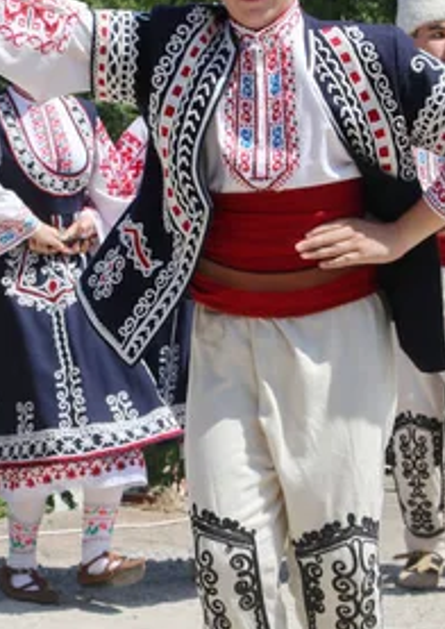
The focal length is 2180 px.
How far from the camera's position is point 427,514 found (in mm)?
7607

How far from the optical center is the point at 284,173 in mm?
4195

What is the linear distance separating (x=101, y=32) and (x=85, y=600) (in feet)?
11.5

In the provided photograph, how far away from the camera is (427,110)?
4.24 meters

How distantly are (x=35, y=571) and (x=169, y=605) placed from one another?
0.48 metres

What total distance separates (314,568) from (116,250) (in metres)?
0.77

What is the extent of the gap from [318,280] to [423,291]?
24 centimetres

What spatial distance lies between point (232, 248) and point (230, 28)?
0.44m

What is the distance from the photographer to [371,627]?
427 cm

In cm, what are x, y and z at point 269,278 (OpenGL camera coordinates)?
(9, 7, -425)

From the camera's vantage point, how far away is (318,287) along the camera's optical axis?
4253mm

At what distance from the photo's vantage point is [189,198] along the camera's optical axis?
13.9 ft

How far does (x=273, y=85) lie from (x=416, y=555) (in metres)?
3.72

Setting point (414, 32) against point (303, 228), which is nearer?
point (303, 228)

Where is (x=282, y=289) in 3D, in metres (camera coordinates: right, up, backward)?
(0.12, 0.05, -4.25)

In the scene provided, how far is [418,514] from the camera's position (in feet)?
25.0

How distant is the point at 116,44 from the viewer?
14.1 ft

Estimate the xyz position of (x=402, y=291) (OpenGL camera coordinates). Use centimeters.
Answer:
(36, 5, -437)

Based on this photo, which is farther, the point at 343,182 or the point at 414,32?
the point at 414,32

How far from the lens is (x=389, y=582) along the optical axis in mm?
7755
